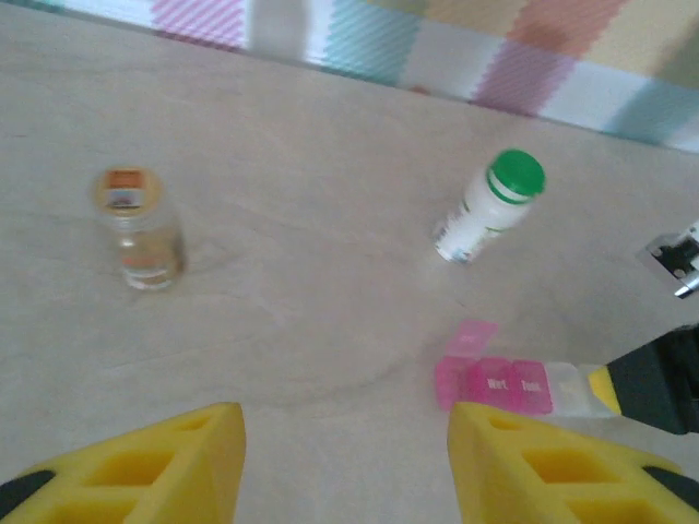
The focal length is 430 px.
camera frame (x right, y down, z forward): where is the bottle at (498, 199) relative to the fingertip point, in millimetres? (111, -82, 216)
